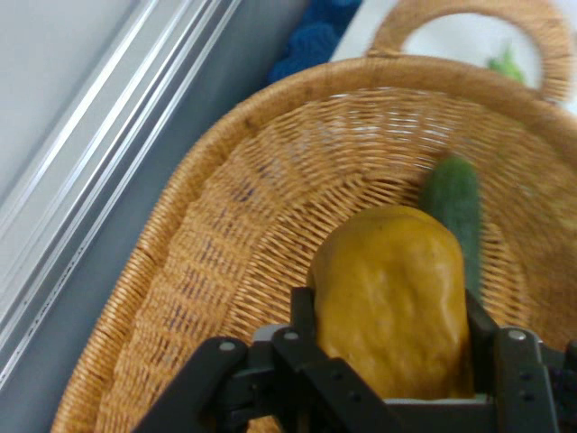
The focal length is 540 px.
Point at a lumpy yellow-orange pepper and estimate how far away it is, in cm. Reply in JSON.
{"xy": [385, 274], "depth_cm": 15.6}
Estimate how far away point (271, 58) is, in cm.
68.8
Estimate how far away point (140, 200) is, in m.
0.54
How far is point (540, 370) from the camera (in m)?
0.11
